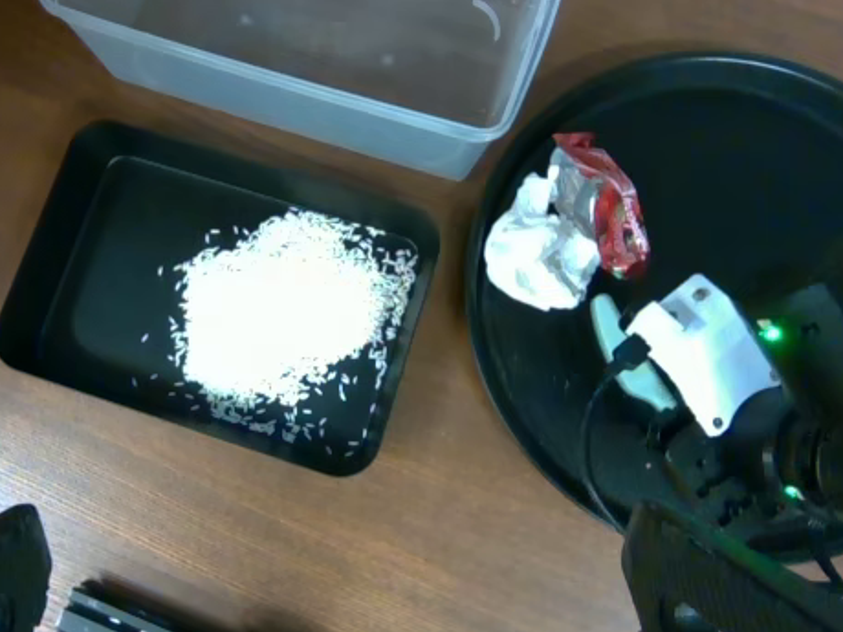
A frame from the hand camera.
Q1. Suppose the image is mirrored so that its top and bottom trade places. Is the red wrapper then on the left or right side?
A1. right

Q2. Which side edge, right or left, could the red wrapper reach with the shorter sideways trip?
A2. right

